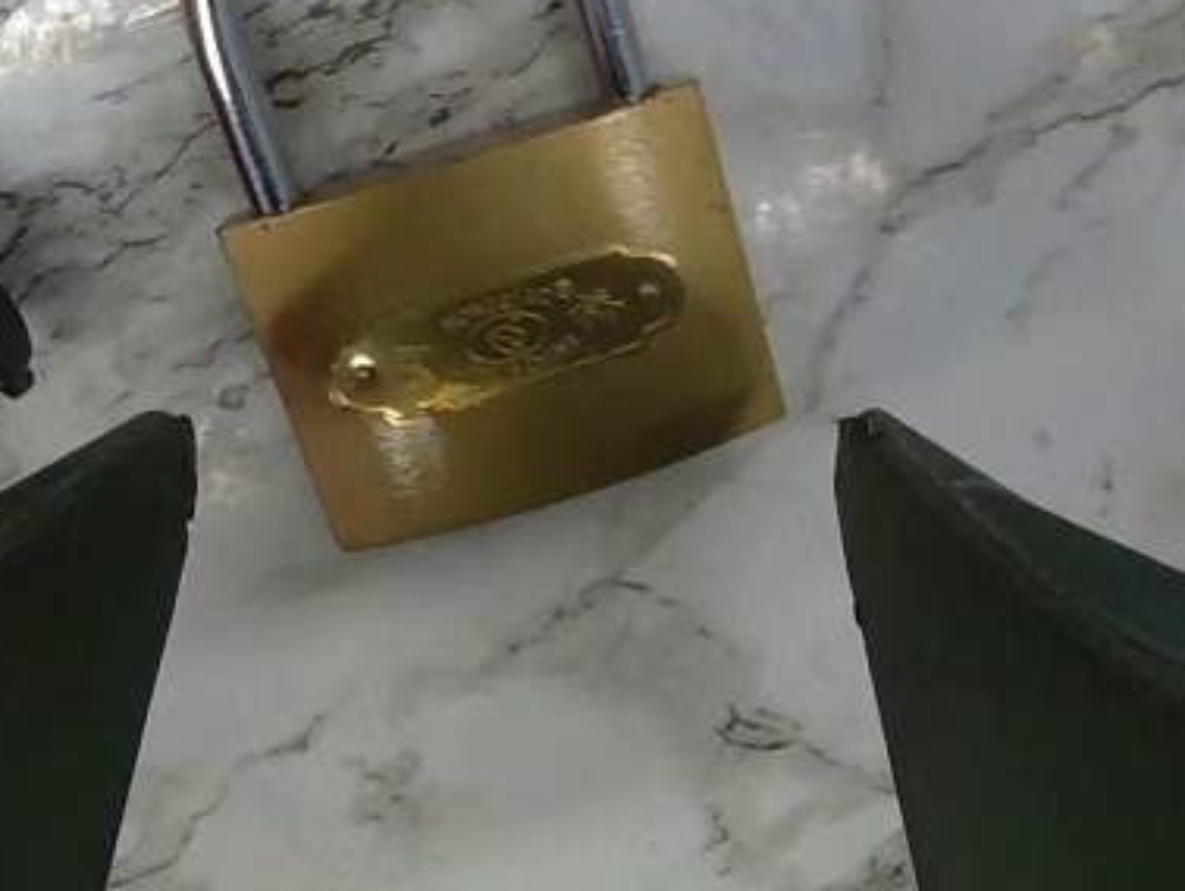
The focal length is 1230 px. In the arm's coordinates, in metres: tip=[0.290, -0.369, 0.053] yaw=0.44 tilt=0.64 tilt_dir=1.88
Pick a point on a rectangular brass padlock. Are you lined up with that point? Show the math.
Rectangular brass padlock: at (509, 312)
Spot straight below the gripper: (503, 387)
Error right in the image: about 0.001 m
Error up in the image: about 0.011 m
Image right, in the arm's axes = (cos(yaw), sin(yaw)) = (cos(0.44), sin(0.44)) = (0.905, 0.426)
Image up, in the arm's axes = (-sin(yaw), cos(yaw)) = (-0.426, 0.905)
Move = error right * image right + error up * image up = 0.001 * (0.905, 0.426) + 0.011 * (-0.426, 0.905) = (-0.004, 0.010) m
Target = tip + move = (0.290, -0.369) + (-0.004, 0.010) = (0.286, -0.359) m
Distance to move = sqrt((-0.004)^2 + 0.010^2) = 0.011 m
Lined up (within 0.02 m)? 0.011 < 0.02, so yes
